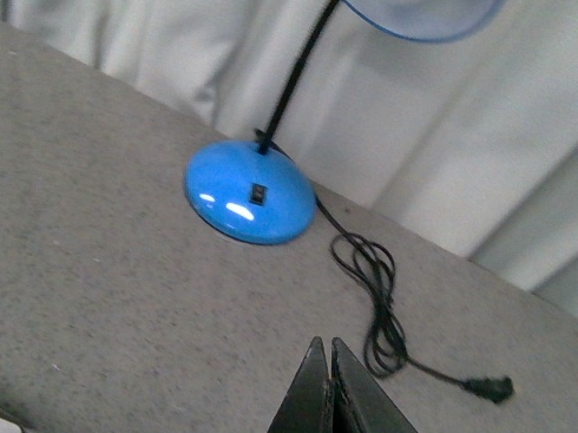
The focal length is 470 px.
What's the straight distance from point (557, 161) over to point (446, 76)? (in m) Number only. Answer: 0.137
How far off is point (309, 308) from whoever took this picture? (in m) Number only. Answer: 0.433
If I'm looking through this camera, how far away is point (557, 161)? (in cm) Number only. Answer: 46.6
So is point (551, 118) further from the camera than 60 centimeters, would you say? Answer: No.
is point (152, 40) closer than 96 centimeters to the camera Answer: Yes.
